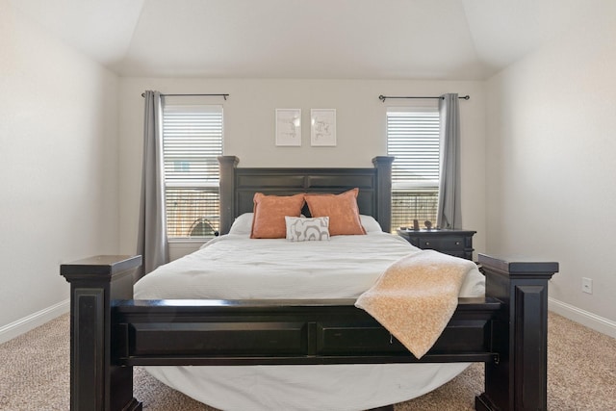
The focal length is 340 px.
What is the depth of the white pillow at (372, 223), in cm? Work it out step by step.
Endpoints: (359, 215), (383, 231)
Actual span ≈ 28.1 cm
Span in pixels = √((383 - 359)² + (231 - 215)²) = 29 px
Depth = focal length · actual span / span in pixels = 340 · 28.1 / 29 = 329.4 cm
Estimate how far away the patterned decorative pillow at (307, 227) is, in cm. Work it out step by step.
Endpoints: (285, 228), (328, 228)
Actual span ≈ 35.5 cm
Span in pixels = 328 - 285 = 43 px
Depth = focal length · actual span / span in pixels = 340 · 35.5 / 43 = 280.7 cm
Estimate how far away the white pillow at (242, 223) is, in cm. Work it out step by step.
Endpoints: (230, 228), (252, 228)
Actual span ≈ 21.2 cm
Span in pixels = 252 - 230 = 22 px
Depth = focal length · actual span / span in pixels = 340 · 21.2 / 22 = 327.6 cm
